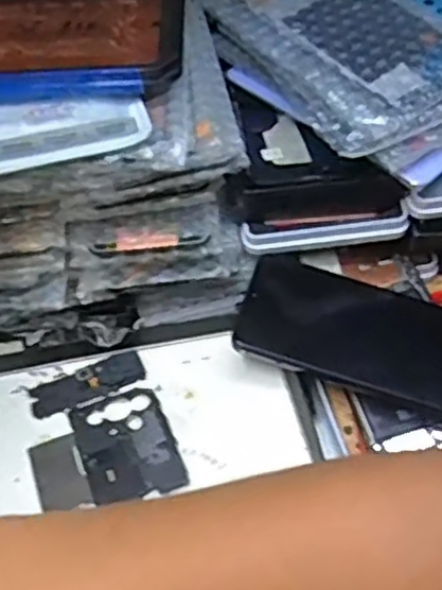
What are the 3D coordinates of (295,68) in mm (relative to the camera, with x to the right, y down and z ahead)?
(42, -129, 422)

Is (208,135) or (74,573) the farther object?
(208,135)

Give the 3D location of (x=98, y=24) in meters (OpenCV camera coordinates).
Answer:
(-0.068, -0.149, 0.409)

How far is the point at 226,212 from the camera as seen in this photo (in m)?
0.448

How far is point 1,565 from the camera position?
0.272 meters

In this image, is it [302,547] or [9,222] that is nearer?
[302,547]

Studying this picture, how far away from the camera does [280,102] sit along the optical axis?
465 mm

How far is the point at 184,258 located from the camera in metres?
0.435

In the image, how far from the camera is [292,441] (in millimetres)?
403

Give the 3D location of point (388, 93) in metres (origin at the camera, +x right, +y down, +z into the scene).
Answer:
(0.090, -0.109, 0.403)

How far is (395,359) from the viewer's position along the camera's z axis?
1.410ft

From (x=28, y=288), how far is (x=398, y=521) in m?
0.257

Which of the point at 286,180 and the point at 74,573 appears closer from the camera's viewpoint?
the point at 74,573

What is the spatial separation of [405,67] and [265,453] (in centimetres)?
22.3

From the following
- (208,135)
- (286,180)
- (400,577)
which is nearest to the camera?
(400,577)

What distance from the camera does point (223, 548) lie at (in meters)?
0.262

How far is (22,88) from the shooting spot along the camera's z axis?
1.273 ft

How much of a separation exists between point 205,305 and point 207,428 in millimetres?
86

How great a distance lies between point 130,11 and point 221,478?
258 millimetres

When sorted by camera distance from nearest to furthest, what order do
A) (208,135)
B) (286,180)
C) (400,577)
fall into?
(400,577), (208,135), (286,180)

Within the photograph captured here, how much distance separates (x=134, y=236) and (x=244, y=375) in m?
0.101

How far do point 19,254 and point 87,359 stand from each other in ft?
0.236

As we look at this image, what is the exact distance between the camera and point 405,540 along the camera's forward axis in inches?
9.68
